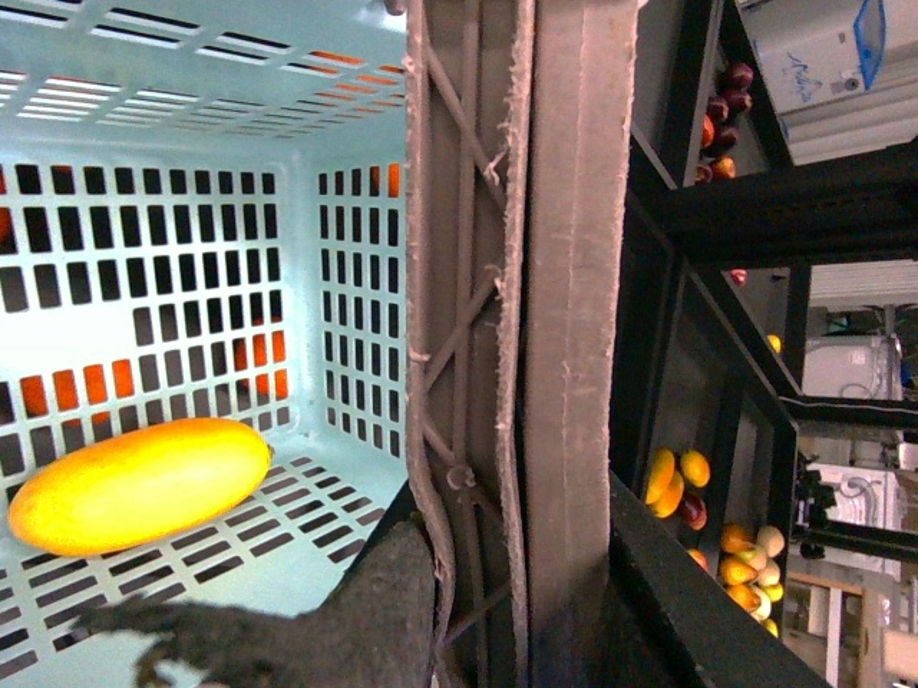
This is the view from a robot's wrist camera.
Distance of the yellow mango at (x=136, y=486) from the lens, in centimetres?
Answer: It's roughly 28.1 centimetres from the lens.
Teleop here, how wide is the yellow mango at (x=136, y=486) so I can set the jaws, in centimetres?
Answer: 5.7 centimetres
